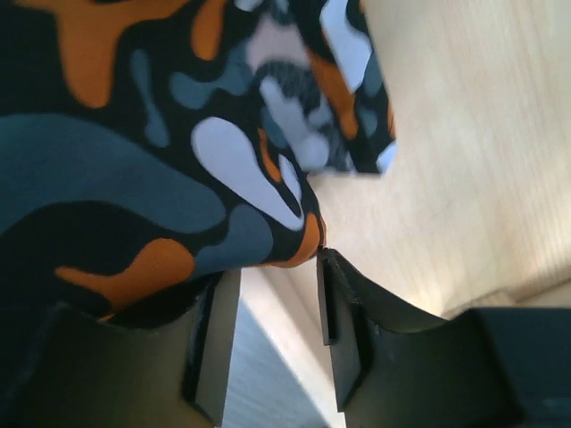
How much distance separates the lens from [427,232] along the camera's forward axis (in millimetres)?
229

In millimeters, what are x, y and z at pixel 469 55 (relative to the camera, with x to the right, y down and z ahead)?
(100, -86, 189)

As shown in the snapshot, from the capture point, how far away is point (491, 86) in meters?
0.197

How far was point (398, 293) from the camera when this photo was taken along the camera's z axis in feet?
0.807

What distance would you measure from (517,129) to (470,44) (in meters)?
0.062

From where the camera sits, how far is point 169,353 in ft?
0.199

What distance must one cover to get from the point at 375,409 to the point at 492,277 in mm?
223

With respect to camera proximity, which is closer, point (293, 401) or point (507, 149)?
point (507, 149)

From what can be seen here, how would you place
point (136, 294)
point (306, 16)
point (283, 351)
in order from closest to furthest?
1. point (136, 294)
2. point (306, 16)
3. point (283, 351)

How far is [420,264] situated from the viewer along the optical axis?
23.8 centimetres

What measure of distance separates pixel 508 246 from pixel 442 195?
0.068 metres

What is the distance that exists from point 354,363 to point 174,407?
1.56 inches

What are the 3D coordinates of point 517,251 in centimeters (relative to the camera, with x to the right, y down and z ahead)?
(16.1, 2.6, 24.2)

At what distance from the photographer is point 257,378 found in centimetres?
26.4

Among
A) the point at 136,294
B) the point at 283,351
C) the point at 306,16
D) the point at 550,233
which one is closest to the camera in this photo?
the point at 136,294

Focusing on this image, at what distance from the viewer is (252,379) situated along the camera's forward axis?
0.264 meters

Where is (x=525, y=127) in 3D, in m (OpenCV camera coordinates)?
(0.144, -0.052, 0.209)

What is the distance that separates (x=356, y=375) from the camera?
7.9cm

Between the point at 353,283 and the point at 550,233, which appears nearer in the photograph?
the point at 353,283

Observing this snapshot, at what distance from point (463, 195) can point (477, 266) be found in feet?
0.188

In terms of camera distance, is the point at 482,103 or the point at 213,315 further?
the point at 482,103

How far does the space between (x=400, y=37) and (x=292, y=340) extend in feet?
0.555

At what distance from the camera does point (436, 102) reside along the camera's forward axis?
0.650ft
